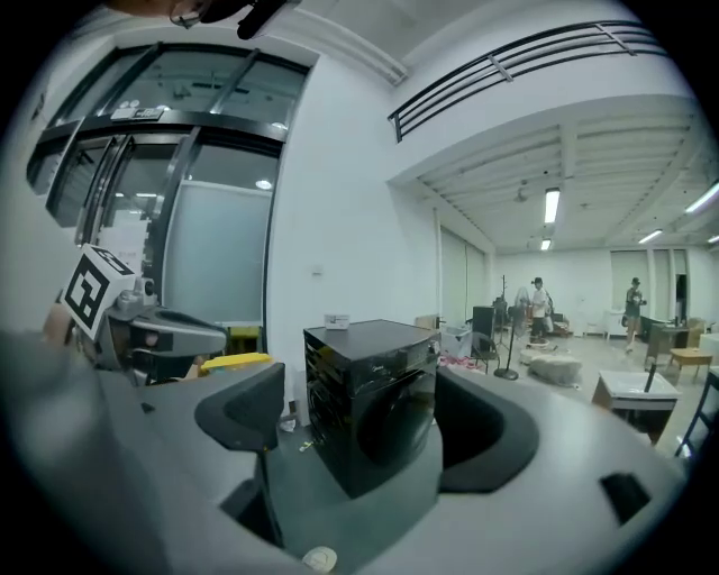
What's the depth to point <252, 306>?
Close to 1.35 m.
Not the pixel distance, the real one: how far is point <425, 310> from point <424, 253>?
Best guess: 0.84 m.
Along the viewing direction, how far away is point <424, 253>?
I'd estimate 2.36 m.
Looking at this photo, what's the depth of point <482, 238>?
Roughly 4.16 m from the viewpoint.
From where this photo was taken, how far away is point <403, 318>?
About 2.06 m from the camera.
distance camera point <288, 309>
It's about 1.24 m away.
What's the range from the camera to point <445, 204>?
2.69 m or so.
